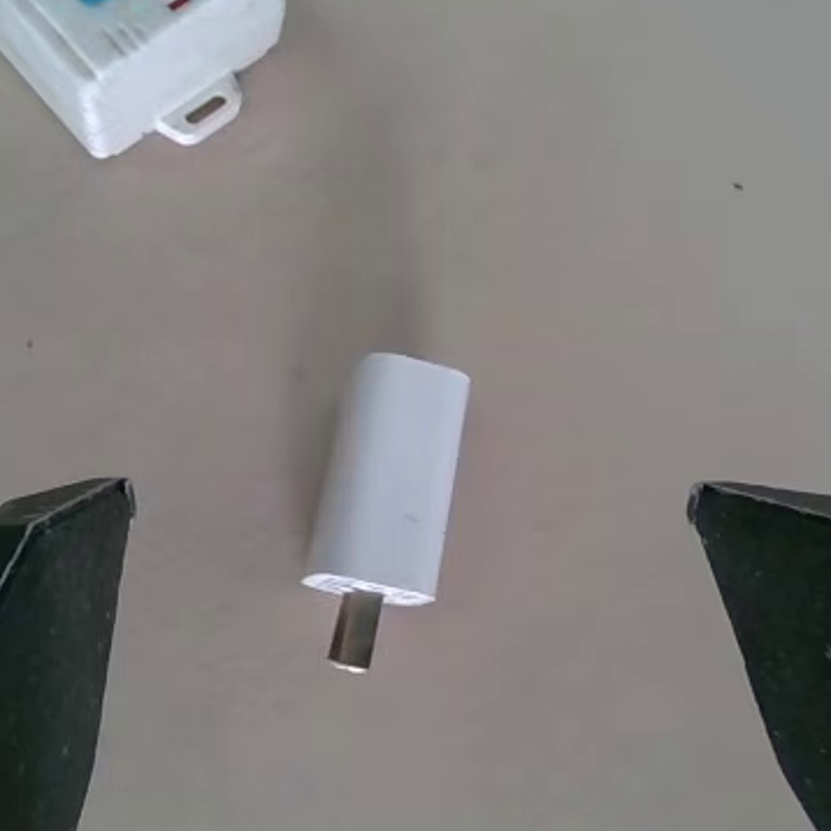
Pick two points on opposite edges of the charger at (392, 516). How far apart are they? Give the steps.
Actual size ≈ 2.7 cm
Edges: (320, 502), (445, 527)
Apparent size = √((445 − 320)² + (527 − 502)²) = 127 px
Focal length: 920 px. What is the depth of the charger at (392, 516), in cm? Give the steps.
Distance from the camera = focal length × actual size ÷ apparent size = 920 × 2.7 ÷ 127 = 19.6 cm
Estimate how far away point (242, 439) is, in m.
0.22
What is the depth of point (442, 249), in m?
0.24
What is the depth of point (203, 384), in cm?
22.0
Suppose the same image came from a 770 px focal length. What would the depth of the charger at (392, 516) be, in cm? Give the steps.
Distance from the camera = focal length × actual size ÷ apparent size = 770 × 2.7 ÷ 127 = 16.4 cm
